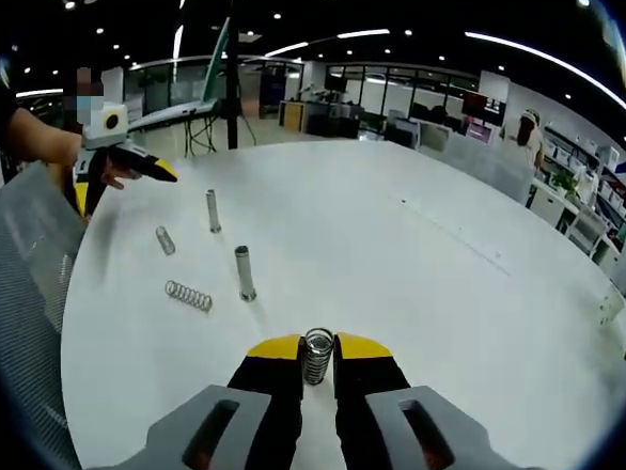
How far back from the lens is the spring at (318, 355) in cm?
~11.2 centimetres.
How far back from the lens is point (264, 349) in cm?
~9.1 centimetres.
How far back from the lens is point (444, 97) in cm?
~391.0 centimetres.
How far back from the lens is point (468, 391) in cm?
~12.6 centimetres.
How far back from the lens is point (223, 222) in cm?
~30.9 centimetres.
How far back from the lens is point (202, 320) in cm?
~17.5 centimetres.
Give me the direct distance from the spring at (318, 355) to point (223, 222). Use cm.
~25.1 centimetres.
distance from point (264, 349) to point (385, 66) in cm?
~647.9 centimetres.
